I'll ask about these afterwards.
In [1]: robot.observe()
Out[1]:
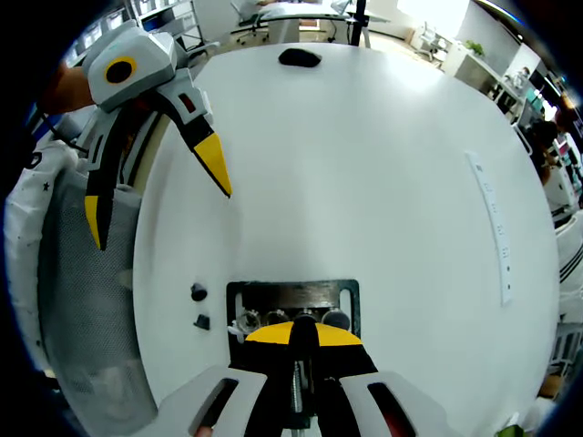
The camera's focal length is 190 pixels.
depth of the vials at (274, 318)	5.5in
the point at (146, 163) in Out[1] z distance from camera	43.1in
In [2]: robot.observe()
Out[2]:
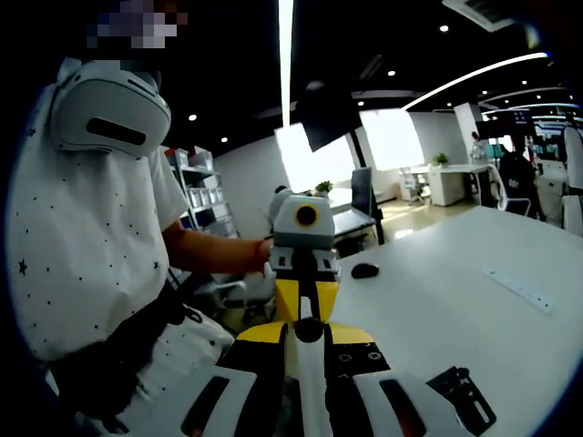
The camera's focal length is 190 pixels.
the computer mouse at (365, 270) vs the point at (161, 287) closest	the point at (161, 287)
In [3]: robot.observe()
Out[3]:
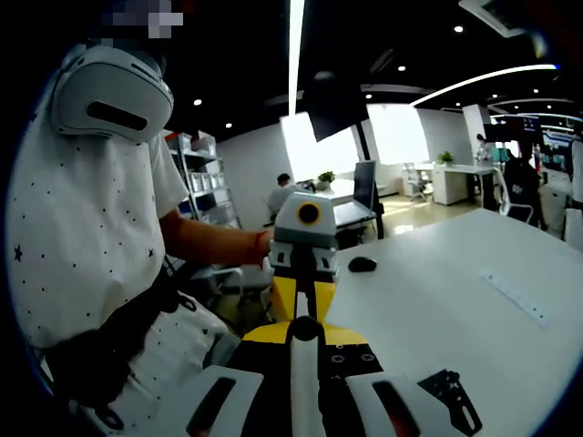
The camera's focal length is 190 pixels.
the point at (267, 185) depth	171.6in
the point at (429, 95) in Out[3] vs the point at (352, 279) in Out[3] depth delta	100.1in
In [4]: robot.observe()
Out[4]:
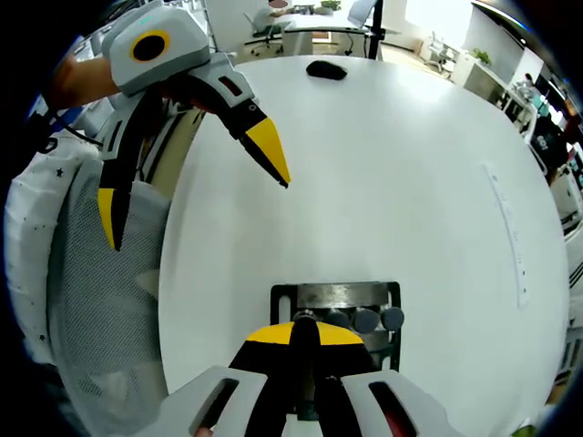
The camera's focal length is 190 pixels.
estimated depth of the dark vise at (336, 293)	6.0in
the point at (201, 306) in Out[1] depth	7.4in
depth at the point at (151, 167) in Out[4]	45.7in
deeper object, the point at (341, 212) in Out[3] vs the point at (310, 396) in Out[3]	the point at (341, 212) in Out[3]
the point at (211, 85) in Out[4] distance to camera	3.9in
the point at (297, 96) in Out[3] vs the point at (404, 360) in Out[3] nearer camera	the point at (404, 360) in Out[3]
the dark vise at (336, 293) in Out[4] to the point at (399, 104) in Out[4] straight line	15.5in
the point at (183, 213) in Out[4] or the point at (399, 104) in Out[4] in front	the point at (183, 213) in Out[4]
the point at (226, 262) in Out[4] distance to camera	8.3in
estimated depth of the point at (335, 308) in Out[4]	5.8in
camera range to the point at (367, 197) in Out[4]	9.0in
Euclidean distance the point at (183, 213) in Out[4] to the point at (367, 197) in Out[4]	9.8in
